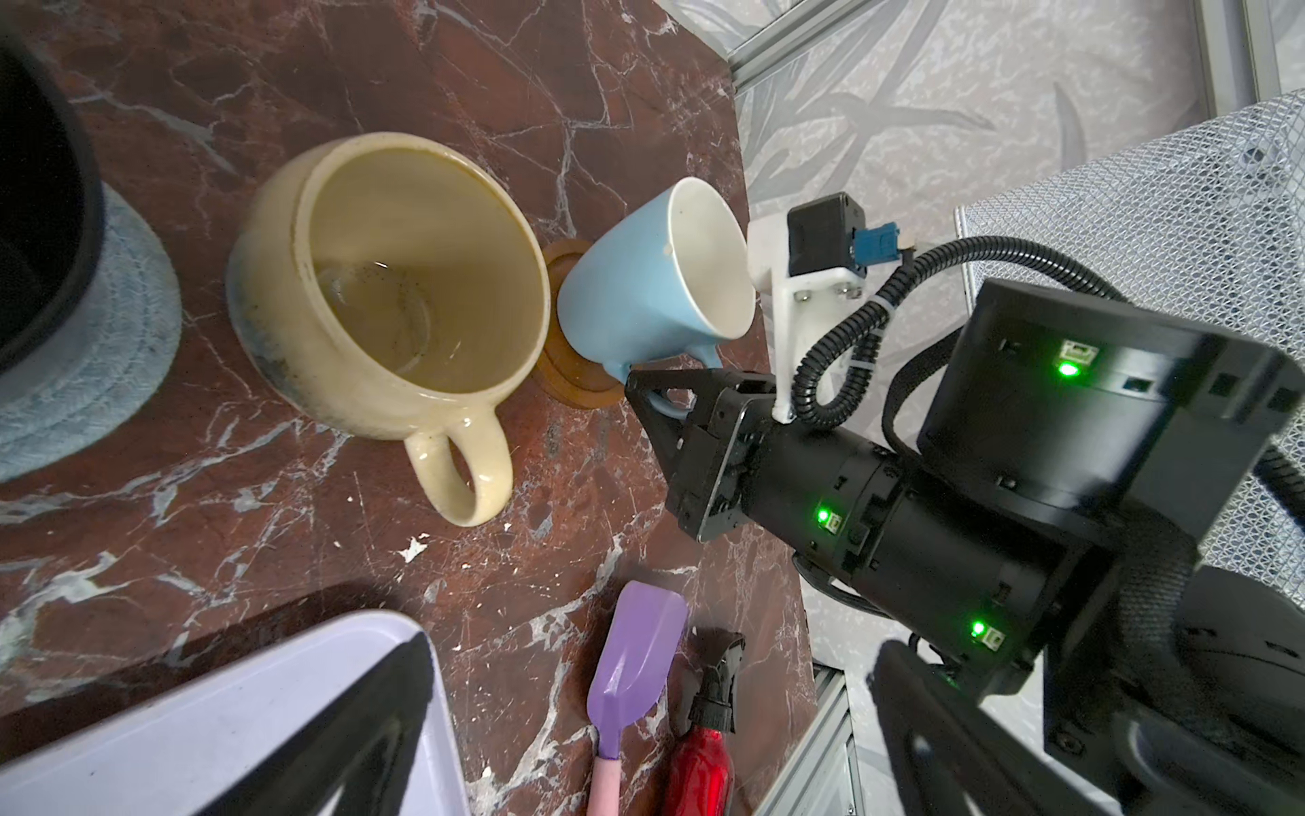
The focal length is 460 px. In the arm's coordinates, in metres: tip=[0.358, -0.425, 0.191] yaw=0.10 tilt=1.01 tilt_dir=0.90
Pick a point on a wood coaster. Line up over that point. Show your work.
Wood coaster: pixel (573, 378)
Going straight down, the gripper lands at: (355, 579)
Gap right in the image ≈ 0.110 m
Gap up in the image ≈ 0.106 m
Image right, in the arm's axes = (cos(yaw), sin(yaw)) = (cos(0.10), sin(0.10)) = (0.995, 0.100)
Image up, in the arm's axes = (-sin(yaw), cos(yaw)) = (-0.100, 0.995)
Move = gap right * image right + gap up * image up = 0.110 * (0.995, 0.100) + 0.106 * (-0.100, 0.995) = (0.099, 0.116) m
New position = tip + move = (0.358, -0.425) + (0.099, 0.116) = (0.457, -0.309) m
Length of the move = sqrt(0.099^2 + 0.116^2) = 0.153 m
Lined up before moving (within 0.02 m)? 0.153 >= 0.02, so no
